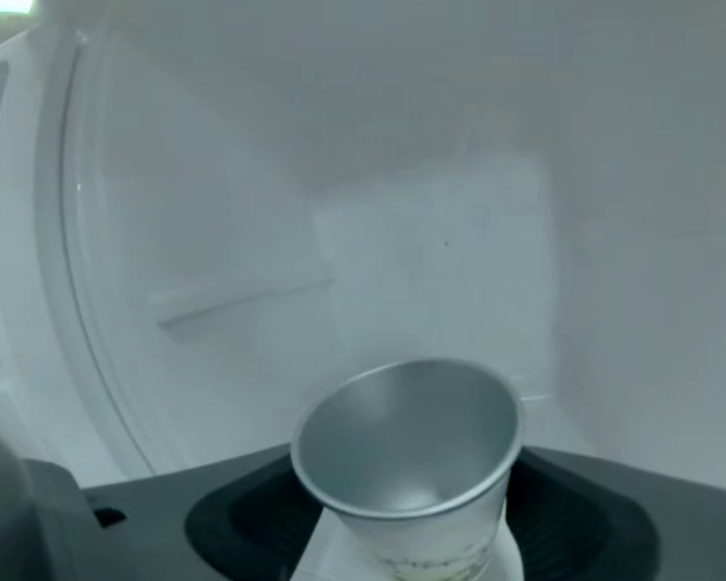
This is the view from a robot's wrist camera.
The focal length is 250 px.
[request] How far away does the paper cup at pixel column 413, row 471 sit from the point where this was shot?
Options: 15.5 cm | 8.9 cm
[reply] 8.9 cm
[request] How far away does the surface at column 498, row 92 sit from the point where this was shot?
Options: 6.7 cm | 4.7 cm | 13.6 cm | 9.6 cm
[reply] 13.6 cm
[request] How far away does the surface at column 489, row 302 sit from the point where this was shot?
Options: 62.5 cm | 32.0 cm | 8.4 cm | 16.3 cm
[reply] 16.3 cm
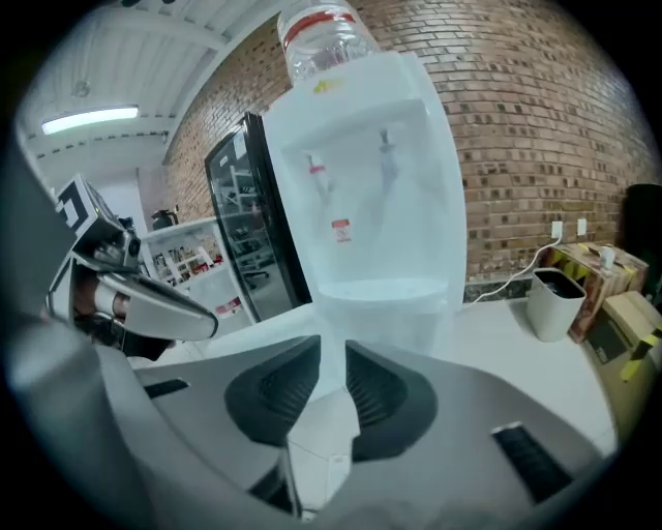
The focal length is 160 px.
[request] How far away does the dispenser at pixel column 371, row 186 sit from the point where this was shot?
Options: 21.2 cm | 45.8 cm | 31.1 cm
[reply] 21.2 cm
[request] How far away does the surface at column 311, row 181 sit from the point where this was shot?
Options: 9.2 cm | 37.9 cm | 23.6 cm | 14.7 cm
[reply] 23.6 cm
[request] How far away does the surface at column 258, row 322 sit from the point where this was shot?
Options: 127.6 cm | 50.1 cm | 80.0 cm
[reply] 80.0 cm
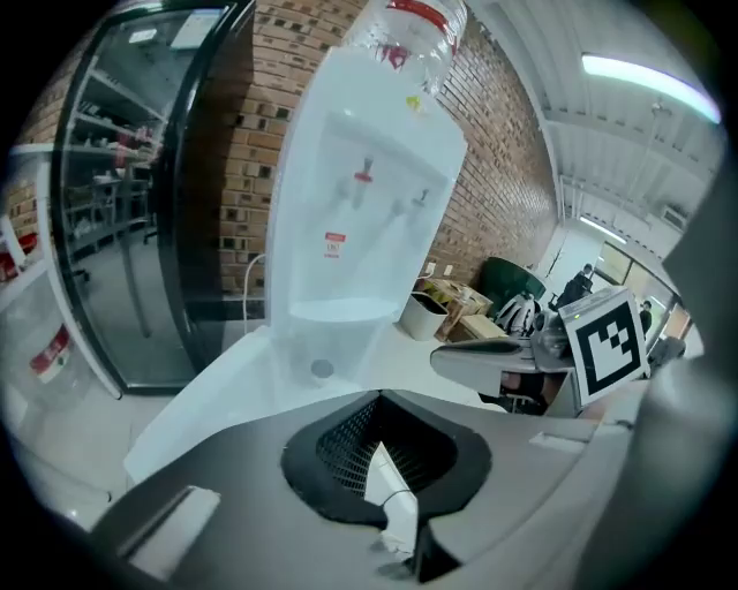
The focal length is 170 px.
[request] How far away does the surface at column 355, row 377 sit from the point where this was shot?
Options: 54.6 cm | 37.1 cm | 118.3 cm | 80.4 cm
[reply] 54.6 cm
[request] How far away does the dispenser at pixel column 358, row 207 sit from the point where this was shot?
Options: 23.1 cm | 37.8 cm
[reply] 23.1 cm
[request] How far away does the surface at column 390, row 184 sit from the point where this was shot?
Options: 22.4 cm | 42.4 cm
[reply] 22.4 cm
